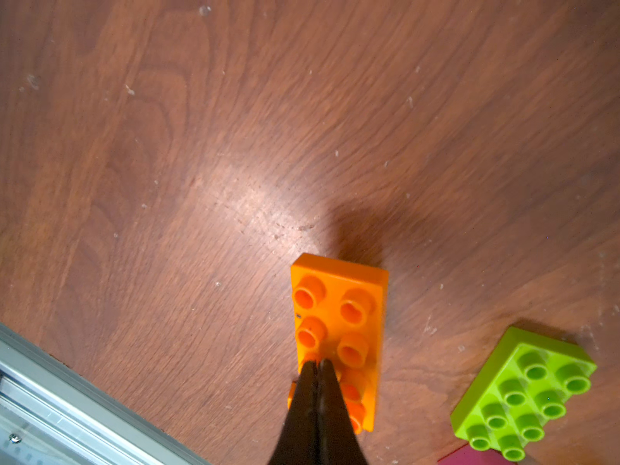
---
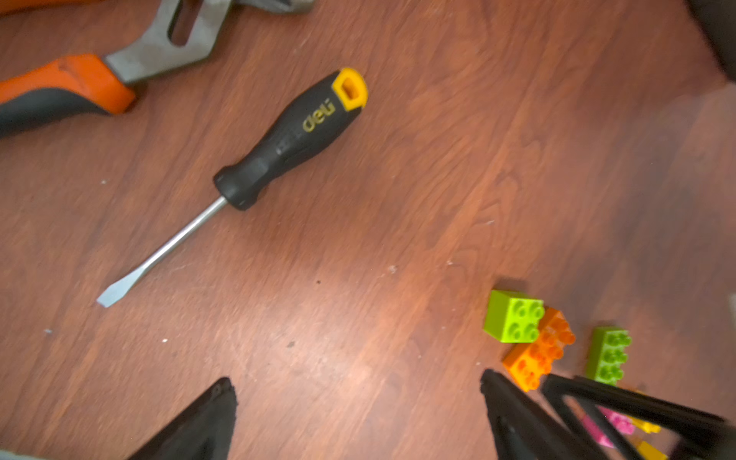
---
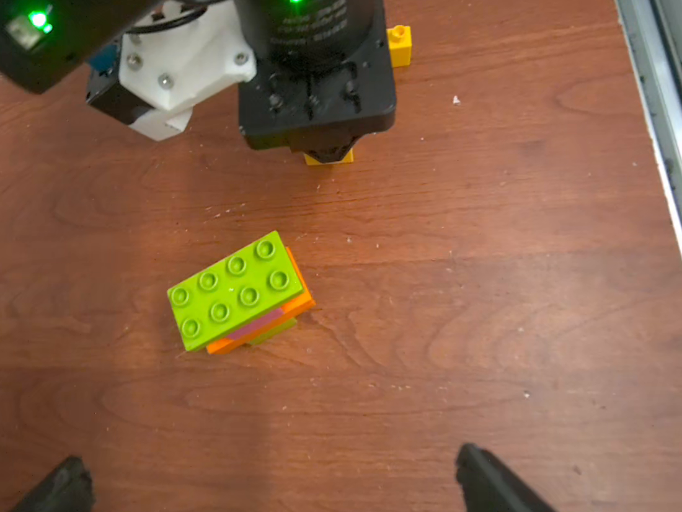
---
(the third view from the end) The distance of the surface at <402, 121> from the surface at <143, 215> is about 12.3 cm.
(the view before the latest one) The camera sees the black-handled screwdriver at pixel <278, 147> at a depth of 12.8 cm.
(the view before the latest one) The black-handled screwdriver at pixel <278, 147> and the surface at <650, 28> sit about 34.2 cm from each other.
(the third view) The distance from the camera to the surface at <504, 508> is 8.6 cm.
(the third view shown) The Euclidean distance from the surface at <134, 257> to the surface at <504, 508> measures 27.2 cm.
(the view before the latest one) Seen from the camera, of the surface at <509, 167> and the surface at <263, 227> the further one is the surface at <509, 167>.
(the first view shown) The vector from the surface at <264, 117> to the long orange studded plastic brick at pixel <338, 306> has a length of 7.1 cm.
